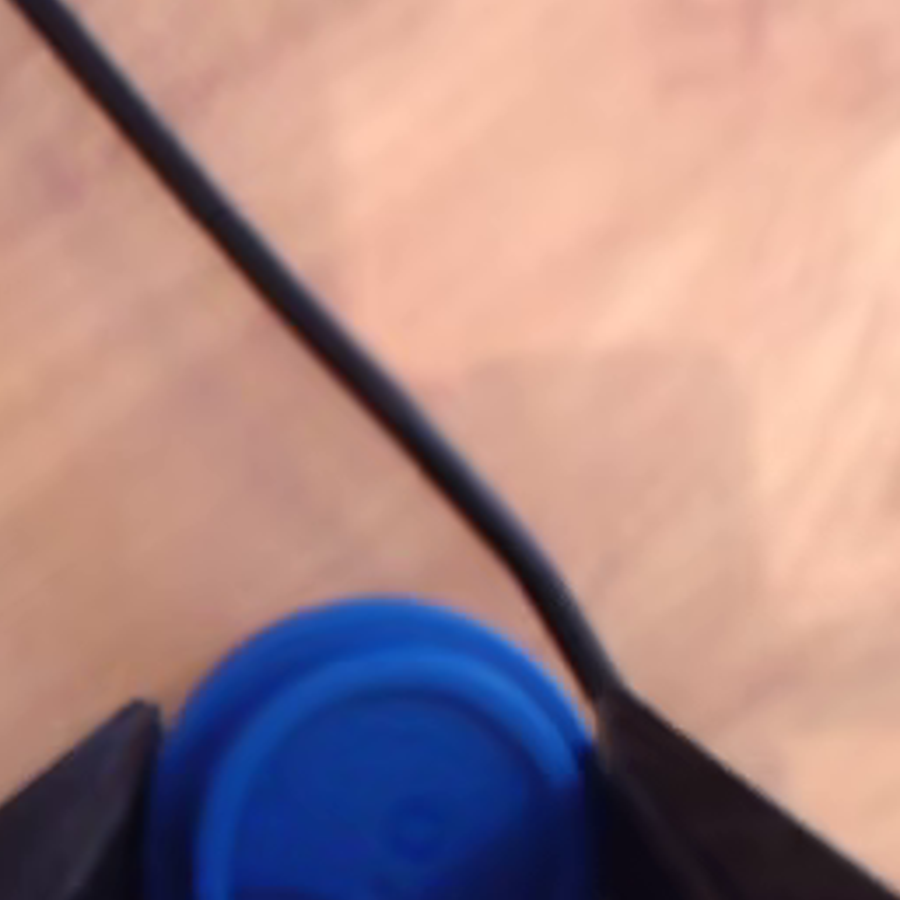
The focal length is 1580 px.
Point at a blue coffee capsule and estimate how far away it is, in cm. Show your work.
Pixel: (376, 845)
Endpoints: (144, 864), (592, 842)
Size in pixels = sqrt((592 - 144)^2 + (864 - 842)^2) = 449 px
True size ≈ 3.2 cm
Depth = focal length * true size / size in pixels = 1580 * 3.2 / 449 = 11.3 cm
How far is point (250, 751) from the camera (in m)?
0.107
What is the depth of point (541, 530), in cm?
17.4
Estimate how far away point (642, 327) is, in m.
0.178
